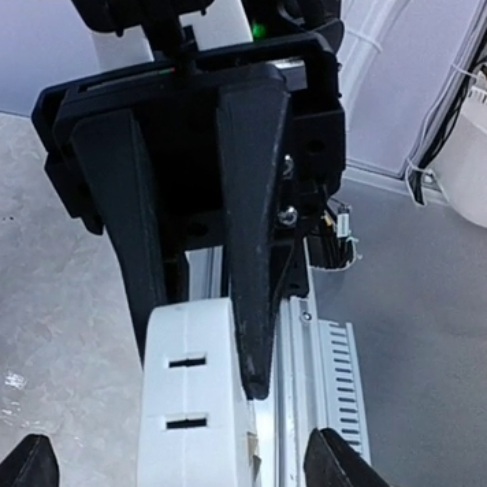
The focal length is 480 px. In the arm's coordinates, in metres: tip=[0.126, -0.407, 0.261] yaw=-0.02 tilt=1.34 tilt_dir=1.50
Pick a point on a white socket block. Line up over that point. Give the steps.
White socket block: at (196, 434)
Going straight down, the gripper lands at: (179, 454)
Error right in the image ≈ -0.002 m
Error up in the image ≈ -0.006 m, after correcting for the viewing angle (in raw pixels, the point is above the landing spot)
Image right, in the arm's axes = (cos(yaw), sin(yaw)) = (cos(-0.02), sin(-0.02)) = (1.000, -0.020)
Image up, in the arm's axes = (-sin(yaw), cos(yaw)) = (0.020, 1.000)
Move = error right × image right + error up × image up = -0.002 × (1.000, -0.020) + (-0.006) × (0.020, 1.000) = (-0.002, -0.006) m
Target = tip + move = (0.126, -0.407) + (-0.002, -0.006) = (0.124, -0.413) m
Length of the move = √((-0.002)² + (-0.006)²) = 0.006 m
Lined up before the move (within 0.02 m)? 0.006 < 0.02, so yes
